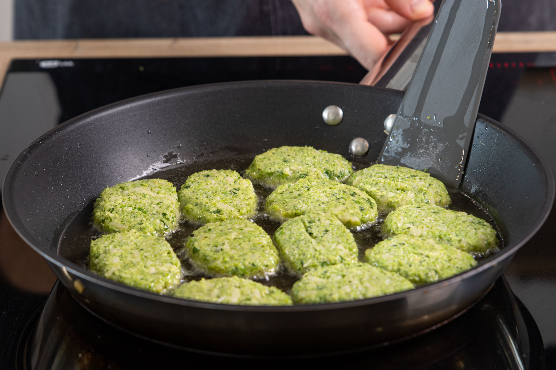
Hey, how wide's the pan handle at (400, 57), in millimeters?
25

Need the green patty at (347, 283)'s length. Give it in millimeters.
60

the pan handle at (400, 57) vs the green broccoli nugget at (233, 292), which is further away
pan handle

